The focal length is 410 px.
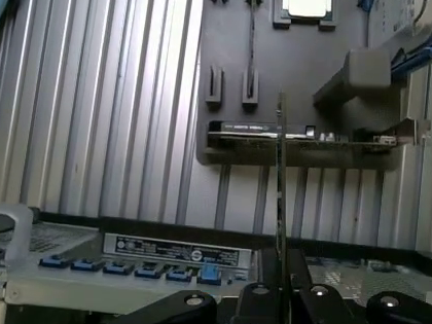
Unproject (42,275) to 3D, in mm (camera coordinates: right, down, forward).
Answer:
(-103, 68, 251)

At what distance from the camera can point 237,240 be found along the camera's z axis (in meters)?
0.397

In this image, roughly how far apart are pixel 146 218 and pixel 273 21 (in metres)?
0.234

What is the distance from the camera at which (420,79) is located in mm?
403

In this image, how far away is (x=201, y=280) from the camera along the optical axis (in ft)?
0.894

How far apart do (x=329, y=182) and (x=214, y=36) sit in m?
0.187

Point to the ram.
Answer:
(280, 193)

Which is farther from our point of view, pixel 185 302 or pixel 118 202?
pixel 118 202

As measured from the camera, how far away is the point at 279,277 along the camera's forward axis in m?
0.127

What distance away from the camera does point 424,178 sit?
1.308 feet

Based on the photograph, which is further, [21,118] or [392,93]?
[21,118]

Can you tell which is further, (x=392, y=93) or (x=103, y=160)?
(x=103, y=160)

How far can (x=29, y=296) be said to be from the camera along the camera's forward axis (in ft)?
0.814

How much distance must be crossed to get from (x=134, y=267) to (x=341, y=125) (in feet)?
0.766

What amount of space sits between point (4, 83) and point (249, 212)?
28.0cm

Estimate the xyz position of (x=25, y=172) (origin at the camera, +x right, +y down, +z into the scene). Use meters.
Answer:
(-0.189, 0.010, 0.418)

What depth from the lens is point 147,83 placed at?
41.5 centimetres

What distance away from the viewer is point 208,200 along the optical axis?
1.342 ft
